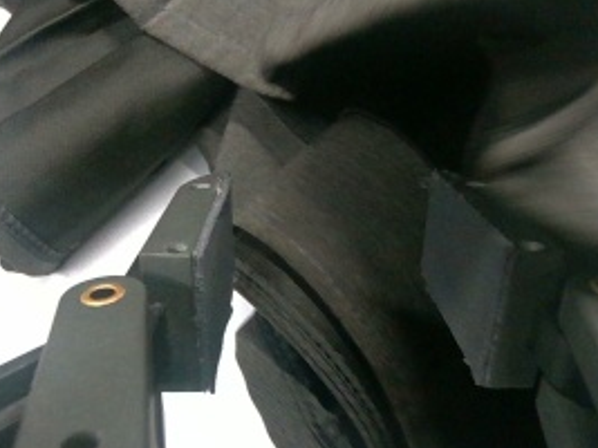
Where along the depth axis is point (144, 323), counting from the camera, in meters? 0.066m
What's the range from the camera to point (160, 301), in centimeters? 7.7cm
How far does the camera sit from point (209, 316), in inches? 3.2in
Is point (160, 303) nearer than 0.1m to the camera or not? Yes
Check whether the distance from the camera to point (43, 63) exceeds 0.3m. No
